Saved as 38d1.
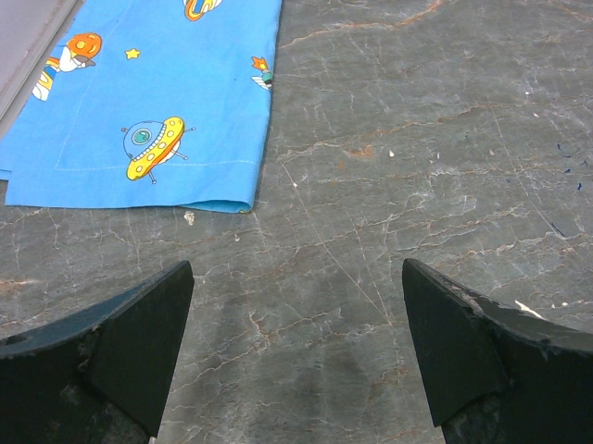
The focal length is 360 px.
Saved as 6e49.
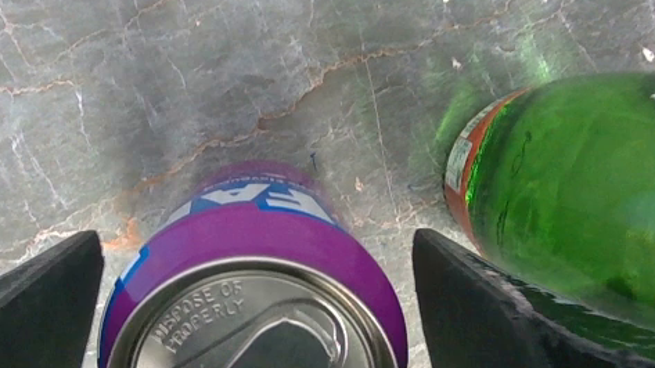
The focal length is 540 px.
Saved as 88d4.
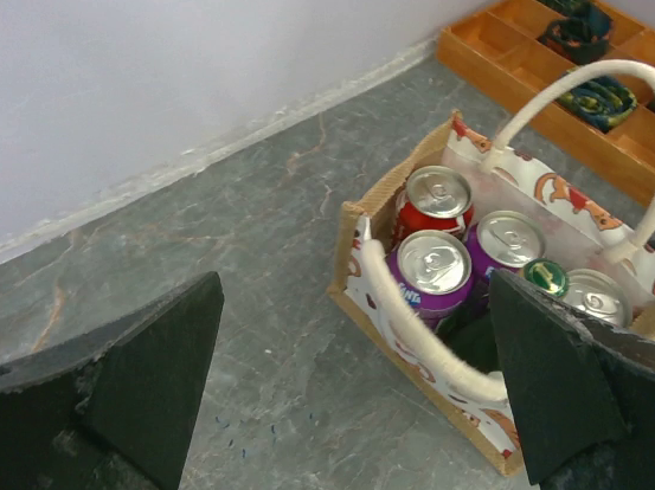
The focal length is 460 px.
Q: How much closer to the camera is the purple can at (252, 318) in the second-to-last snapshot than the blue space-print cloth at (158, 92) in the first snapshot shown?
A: 0.174 m
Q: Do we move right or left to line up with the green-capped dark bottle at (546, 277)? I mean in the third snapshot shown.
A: right
